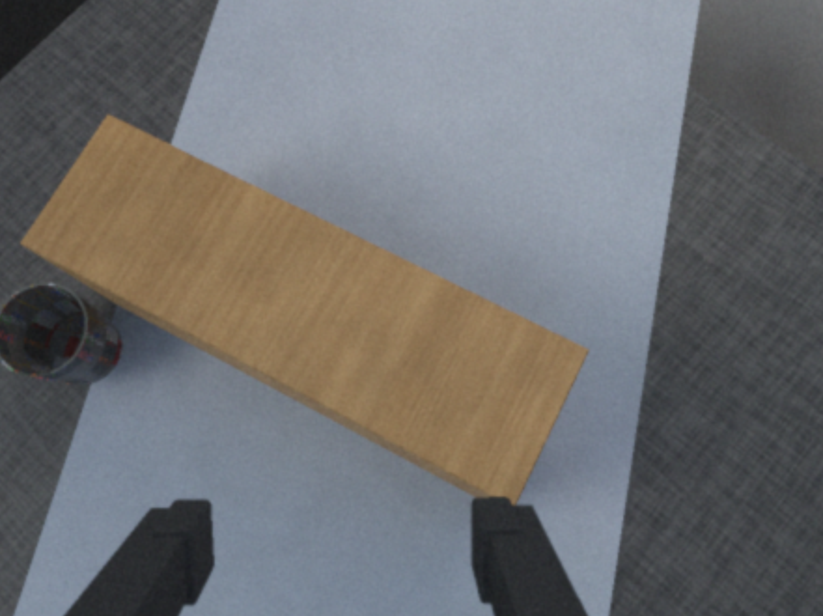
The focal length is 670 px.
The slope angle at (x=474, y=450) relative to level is 0 deg.
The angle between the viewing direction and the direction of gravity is 15 deg.
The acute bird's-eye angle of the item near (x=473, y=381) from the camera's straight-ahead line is 62 deg.
